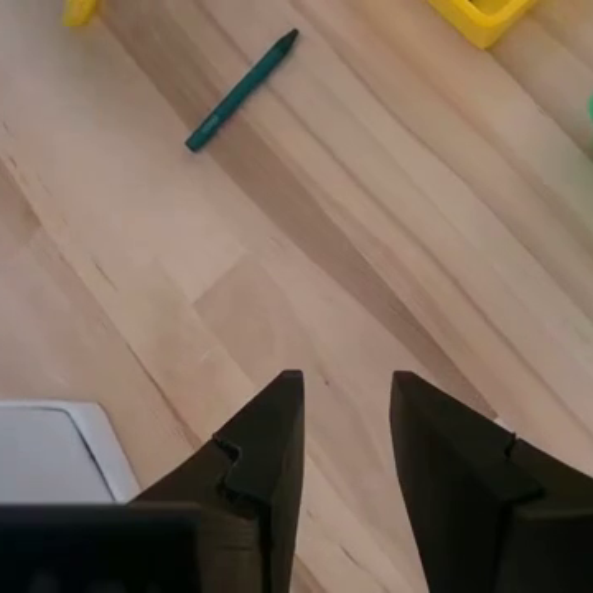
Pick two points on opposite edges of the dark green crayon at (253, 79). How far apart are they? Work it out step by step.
Actual span ≈ 8.7 cm
Endpoints: (190, 147), (297, 32)
Span in the image = sqrt((297 - 190)^2 + (147 - 32)^2) = 157 px
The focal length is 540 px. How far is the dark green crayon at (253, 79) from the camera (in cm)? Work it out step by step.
Depth = focal length * actual span / span in the image = 540 * 8.7 / 157 = 29.9 cm
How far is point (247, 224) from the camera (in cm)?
30.2
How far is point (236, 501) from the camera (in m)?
0.058
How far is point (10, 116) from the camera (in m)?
0.341
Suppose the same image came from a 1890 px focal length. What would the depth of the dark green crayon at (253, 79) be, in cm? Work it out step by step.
Depth = focal length * actual span / span in the image = 1890 * 8.7 / 157 = 104.7 cm
